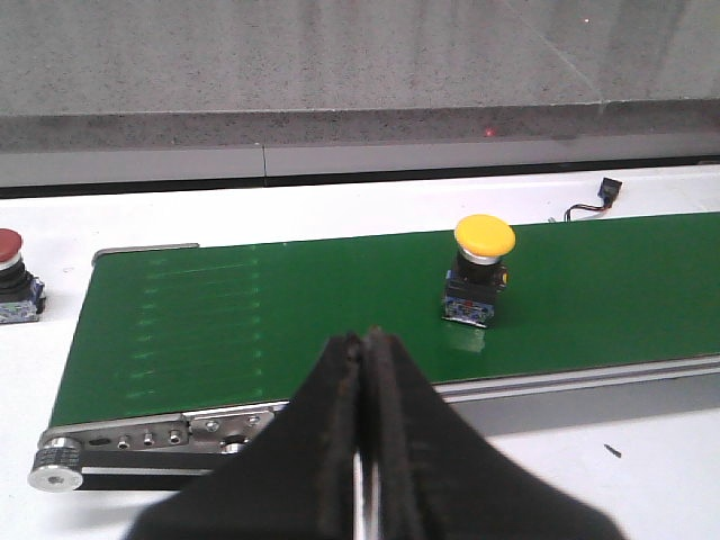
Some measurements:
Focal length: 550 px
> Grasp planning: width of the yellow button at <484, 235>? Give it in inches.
~1.5 inches
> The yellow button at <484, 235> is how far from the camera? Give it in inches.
~13.8 inches
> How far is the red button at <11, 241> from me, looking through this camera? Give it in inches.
~16.7 inches
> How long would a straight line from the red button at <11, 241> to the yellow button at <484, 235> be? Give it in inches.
~13.9 inches
